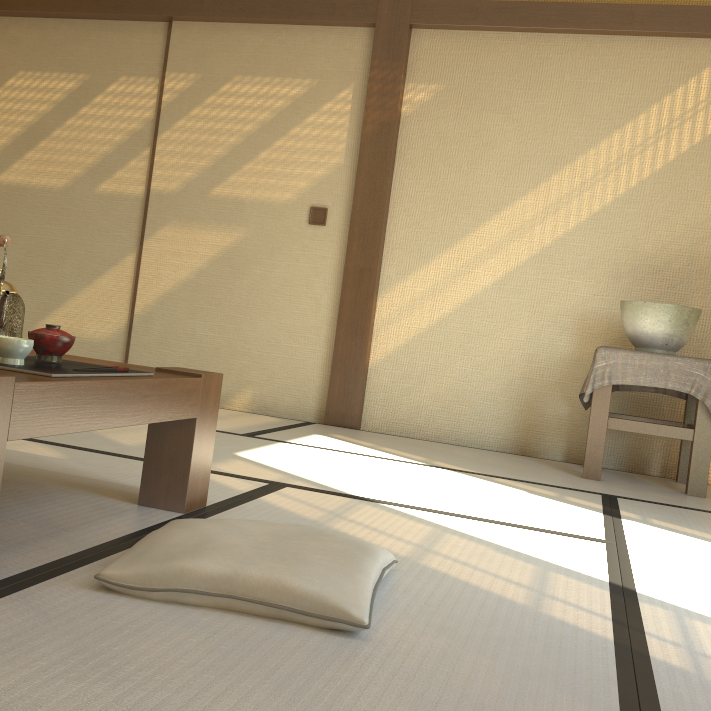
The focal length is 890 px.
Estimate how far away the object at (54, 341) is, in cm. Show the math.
Edge pixels: (28, 338), (75, 338)
Actual size ≈ 10.4 cm
Size in pixels = 75 - 28 = 47 px
Distance = focal length * actual size / size in pixels = 890 * 10.4 / 47 = 196.9 cm
